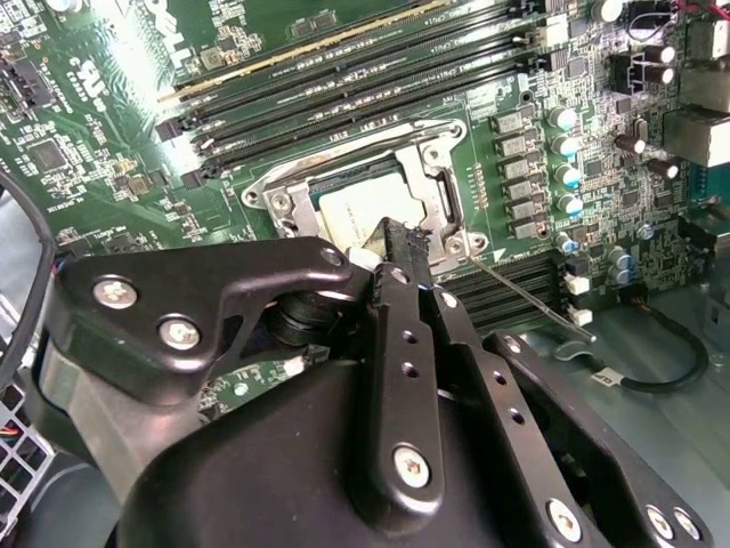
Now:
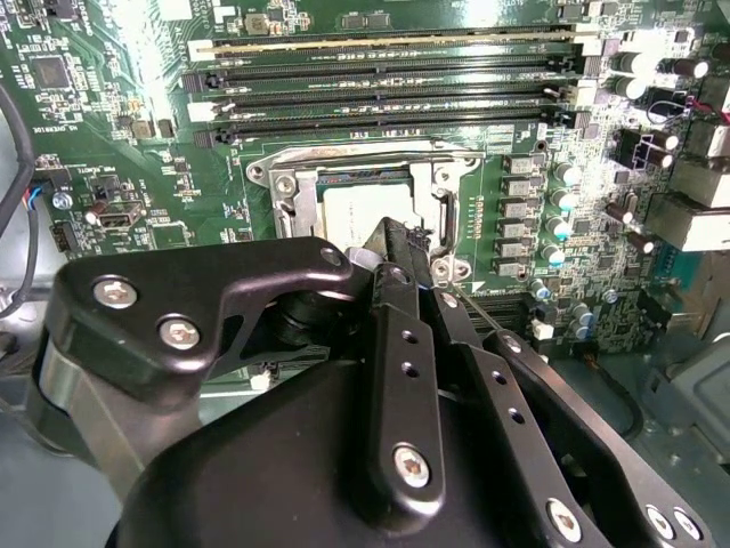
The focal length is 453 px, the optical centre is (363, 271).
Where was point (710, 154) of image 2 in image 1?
[715, 55]
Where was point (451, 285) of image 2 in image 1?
[470, 261]
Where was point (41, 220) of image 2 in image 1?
hidden
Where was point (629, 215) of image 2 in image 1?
[640, 143]
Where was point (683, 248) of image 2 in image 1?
[709, 163]
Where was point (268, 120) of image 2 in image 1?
[249, 145]
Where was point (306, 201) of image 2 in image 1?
[304, 213]
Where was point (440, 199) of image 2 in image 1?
[436, 177]
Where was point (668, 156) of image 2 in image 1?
[669, 70]
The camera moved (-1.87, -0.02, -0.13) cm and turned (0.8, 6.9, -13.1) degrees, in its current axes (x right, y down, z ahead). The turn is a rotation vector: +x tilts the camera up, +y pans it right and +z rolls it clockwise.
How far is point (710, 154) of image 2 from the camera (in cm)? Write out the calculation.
In image 1: (715, 55)
Lens distortion: small
Without the rotation = (715, 55) rotated by (-0.8, -6.9, 13.1) degrees = (668, 152)
Shift in x = 668 - 710 = -42 px
Pixels from centre = 668 - 363 = 305 px
Depth = (focal length · move right - pixels from centre · move ahead) / shift = (453 · (-1.87) - 305 · (-0.13)) / (-42) = (-847.11 - (-39.65)) / (-42) = -807.46 / (-42) = 19.2 cm
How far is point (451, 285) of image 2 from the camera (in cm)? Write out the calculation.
In image 1: (470, 261)
Lens distortion: small
Without the rotation = (470, 261) rotated by (-0.8, -6.9, 13.1) degrees = (413, 285)
Shift in x = 413 - 451 = -38 px
Pixels from centre = 413 - 363 = 50 px
Depth = (focal length · move right - pixels from centre · move ahead) / shift = (453 · (-1.87) - 50 · (-0.13)) / (-38) = (-847.11 - (-6.5)) / (-38) = -840.61 / (-38) = 22.1 cm
